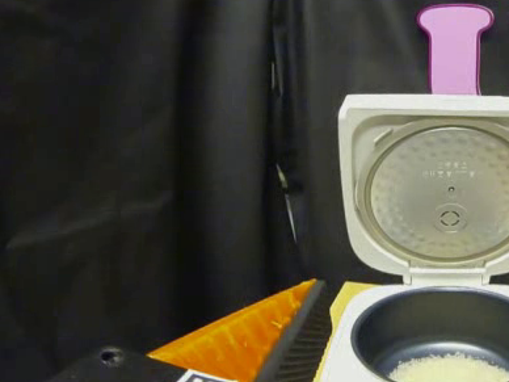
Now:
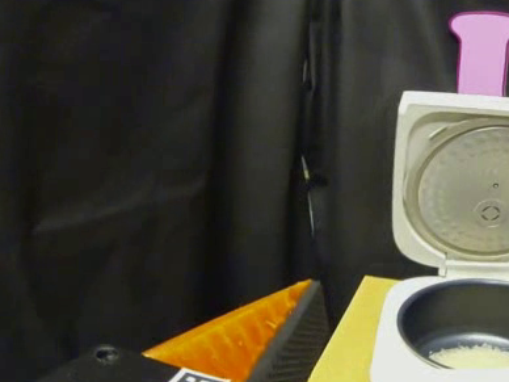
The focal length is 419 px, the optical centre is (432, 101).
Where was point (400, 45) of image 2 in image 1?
[368, 44]
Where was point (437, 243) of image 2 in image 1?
[397, 251]
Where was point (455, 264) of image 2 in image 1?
[419, 272]
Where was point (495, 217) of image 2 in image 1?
[455, 222]
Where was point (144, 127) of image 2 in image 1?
[105, 144]
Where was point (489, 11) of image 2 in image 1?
[458, 3]
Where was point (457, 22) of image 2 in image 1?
[425, 17]
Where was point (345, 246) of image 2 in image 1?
[326, 250]
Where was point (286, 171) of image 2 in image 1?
[259, 178]
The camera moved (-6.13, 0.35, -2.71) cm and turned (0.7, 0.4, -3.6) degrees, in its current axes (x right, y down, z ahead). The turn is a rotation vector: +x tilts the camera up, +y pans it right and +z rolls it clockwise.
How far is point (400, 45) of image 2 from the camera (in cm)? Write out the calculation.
Same point in image 1: (368, 44)
Lens distortion: too large to triangulate
Depth by eye ≈ 83.9 cm
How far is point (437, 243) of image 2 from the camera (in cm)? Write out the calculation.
Same point in image 1: (397, 251)
Lens distortion: too large to triangulate
Depth by eye ≈ 48.4 cm
